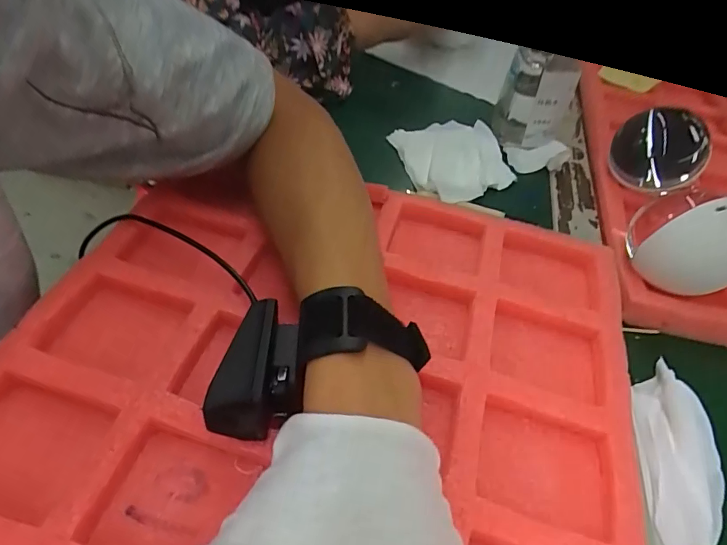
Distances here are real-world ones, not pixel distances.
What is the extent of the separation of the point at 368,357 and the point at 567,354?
0.477 ft

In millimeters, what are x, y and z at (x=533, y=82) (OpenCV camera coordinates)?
(177, -198, 481)

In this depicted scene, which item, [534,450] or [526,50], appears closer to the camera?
[534,450]

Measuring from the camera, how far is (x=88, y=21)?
8.55 inches

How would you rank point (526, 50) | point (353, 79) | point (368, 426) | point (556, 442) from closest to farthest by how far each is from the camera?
point (368, 426) → point (556, 442) → point (526, 50) → point (353, 79)

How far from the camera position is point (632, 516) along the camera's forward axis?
220mm

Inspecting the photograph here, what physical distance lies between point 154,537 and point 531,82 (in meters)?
0.49

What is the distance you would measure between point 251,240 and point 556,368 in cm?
21.1

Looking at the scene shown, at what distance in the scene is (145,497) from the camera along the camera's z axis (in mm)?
211

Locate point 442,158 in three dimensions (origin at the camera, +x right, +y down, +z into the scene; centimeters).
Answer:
(8.3, -12.0, 48.6)

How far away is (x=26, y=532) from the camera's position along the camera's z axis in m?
0.19

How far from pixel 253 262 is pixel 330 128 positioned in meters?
0.10

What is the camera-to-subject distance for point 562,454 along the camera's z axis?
0.23m

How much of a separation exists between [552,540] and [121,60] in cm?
30.7

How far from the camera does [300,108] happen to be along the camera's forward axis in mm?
322

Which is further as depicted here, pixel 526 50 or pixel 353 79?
pixel 353 79

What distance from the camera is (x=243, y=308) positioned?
0.873 feet

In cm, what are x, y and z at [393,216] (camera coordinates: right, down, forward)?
(2.3, -4.3, 35.2)

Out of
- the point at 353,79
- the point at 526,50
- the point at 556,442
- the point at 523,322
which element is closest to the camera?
the point at 556,442

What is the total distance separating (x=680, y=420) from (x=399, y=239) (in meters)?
0.22

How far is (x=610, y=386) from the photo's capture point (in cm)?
26.5

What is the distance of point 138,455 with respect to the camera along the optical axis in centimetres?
21.9

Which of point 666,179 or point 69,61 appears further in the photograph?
point 666,179
